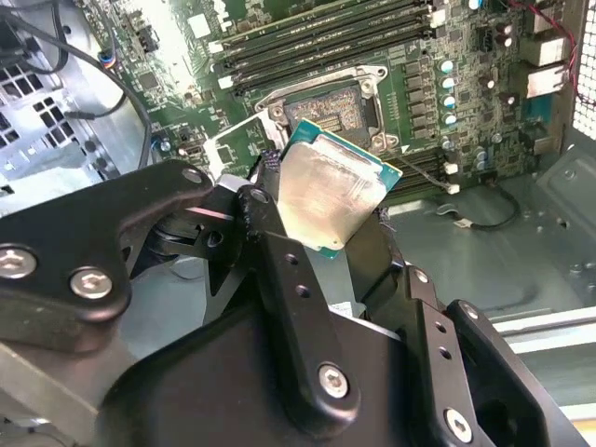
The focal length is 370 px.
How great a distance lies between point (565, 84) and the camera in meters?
0.245

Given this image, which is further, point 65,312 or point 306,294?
point 306,294

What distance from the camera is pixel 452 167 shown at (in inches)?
11.62

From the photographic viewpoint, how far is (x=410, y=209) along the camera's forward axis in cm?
33.4

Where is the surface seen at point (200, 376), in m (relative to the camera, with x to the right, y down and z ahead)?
(-0.015, 0.025, 0.059)

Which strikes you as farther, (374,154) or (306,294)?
(374,154)

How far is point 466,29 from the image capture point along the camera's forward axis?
25.3 cm

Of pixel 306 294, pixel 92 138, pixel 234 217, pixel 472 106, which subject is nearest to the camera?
pixel 306 294

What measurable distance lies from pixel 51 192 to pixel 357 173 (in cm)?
20.9

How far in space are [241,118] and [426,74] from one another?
0.143 m

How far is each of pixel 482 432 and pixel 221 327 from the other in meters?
0.053

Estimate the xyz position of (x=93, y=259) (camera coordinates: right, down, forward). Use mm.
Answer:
(-36, 7, 64)

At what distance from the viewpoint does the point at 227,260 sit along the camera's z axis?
4.32 inches

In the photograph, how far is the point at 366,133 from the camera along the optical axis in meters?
0.294

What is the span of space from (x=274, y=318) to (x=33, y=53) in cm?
32.5

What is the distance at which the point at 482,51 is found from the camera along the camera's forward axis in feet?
0.846

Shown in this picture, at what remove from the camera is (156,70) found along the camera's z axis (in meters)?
0.273

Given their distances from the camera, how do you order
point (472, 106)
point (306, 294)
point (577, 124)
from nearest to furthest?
1. point (306, 294)
2. point (577, 124)
3. point (472, 106)

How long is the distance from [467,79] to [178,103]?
220 mm

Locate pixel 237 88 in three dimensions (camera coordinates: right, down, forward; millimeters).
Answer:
(-43, -99, 275)

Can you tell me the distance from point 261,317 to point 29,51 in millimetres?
321

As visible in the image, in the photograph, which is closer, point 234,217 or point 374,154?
point 234,217

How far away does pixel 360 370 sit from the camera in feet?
0.247
